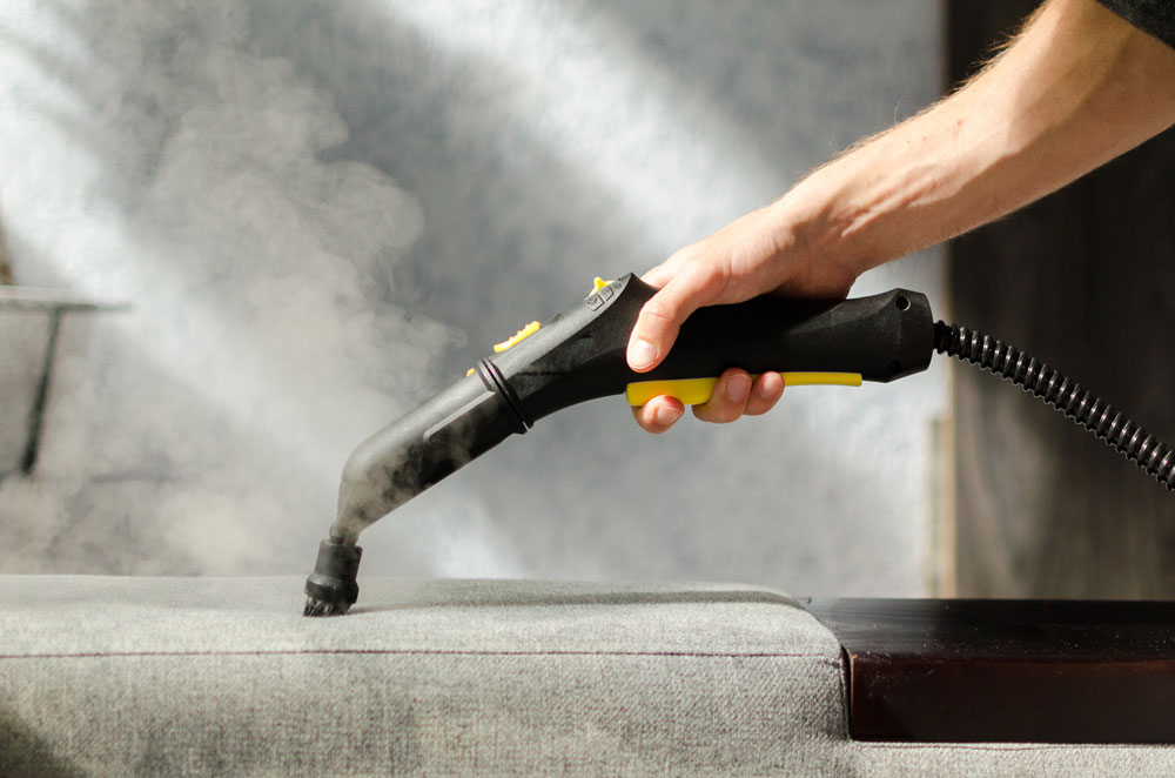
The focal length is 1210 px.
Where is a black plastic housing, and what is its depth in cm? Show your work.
Position in the image: (603, 373)
Edge pixels: (354, 453), (922, 297)
Span in the image = √((922 − 354)² + (453 − 297)²) = 589 px
Physical span ≈ 33.4 cm
Distance = focal length × physical span / span in the image = 1210 × 33.4 / 589 = 68.6 cm
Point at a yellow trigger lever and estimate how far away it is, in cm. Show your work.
Position in the image: (706, 387)
Edge pixels: (624, 394), (859, 375)
Span in the image = √((859 − 624)² + (394 − 375)²) = 236 px
Physical span ≈ 13.9 cm
Distance = focal length × physical span / span in the image = 1210 × 13.9 / 236 = 71.3 cm
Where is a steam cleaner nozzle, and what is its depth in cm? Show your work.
Position in the image: (333, 579)
Edge pixels: (321, 615), (344, 542)
Span in the image = √((344 − 321)² + (615 − 542)²) = 77 px
Physical span ≈ 4.1 cm
Distance = focal length × physical span / span in the image = 1210 × 4.1 / 77 = 64.4 cm
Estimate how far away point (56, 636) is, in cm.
58.4
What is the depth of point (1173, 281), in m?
0.905
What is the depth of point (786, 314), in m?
0.704
